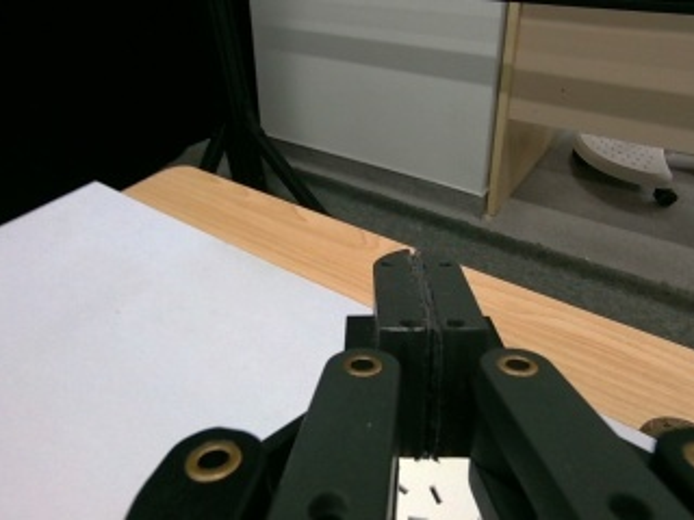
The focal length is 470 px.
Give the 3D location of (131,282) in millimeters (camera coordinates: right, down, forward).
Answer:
(-165, 18, 370)

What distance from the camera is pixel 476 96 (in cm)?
128.5

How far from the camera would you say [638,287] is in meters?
1.187

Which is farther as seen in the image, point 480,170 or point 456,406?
point 480,170

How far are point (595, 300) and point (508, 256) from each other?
0.846 ft

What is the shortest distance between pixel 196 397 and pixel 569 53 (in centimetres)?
118.7

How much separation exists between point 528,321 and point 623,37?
1.011 metres

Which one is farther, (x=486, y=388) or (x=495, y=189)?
(x=495, y=189)

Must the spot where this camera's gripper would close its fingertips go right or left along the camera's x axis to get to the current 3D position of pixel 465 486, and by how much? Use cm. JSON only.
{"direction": "right", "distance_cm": 3.7}

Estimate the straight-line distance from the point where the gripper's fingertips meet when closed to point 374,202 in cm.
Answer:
150.2

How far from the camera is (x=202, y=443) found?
61 millimetres

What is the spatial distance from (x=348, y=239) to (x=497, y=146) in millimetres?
1048

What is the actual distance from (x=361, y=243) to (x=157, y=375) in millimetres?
199

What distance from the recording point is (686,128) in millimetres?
1038

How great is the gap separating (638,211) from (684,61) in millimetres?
573

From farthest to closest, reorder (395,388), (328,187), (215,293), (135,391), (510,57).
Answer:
(328,187), (510,57), (215,293), (135,391), (395,388)

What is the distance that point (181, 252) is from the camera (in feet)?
1.302

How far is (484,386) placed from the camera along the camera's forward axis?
0.069 metres

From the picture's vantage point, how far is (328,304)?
0.333 meters

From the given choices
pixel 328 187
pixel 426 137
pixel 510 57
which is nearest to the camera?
pixel 510 57

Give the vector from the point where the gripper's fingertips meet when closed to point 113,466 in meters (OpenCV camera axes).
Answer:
(-0.136, 0.100, 0.139)

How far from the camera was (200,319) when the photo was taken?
1.089 ft

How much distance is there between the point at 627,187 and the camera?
154.9cm

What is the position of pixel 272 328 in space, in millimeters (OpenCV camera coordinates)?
(-50, 46, 320)

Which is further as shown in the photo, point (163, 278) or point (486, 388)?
point (163, 278)

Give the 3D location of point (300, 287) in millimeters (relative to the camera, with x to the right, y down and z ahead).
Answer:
(-34, 20, 350)

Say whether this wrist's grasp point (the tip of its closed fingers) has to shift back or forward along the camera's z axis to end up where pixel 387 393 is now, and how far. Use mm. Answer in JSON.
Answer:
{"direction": "back", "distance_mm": 46}
